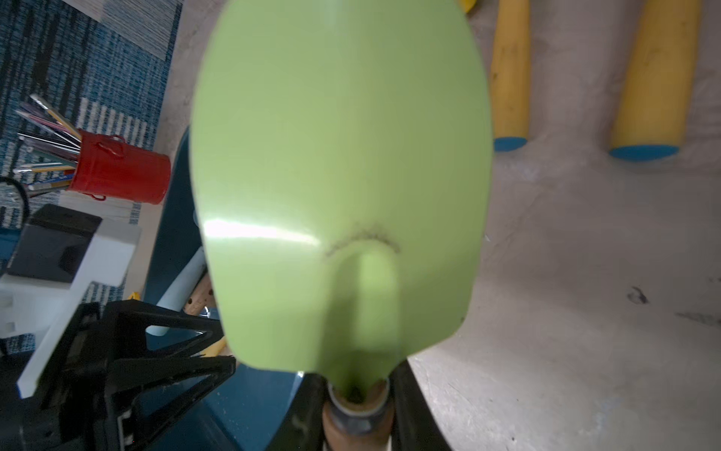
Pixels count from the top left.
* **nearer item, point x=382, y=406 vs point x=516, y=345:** point x=382, y=406
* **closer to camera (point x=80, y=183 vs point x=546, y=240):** point x=546, y=240
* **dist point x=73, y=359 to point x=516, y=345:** 10.8 inches
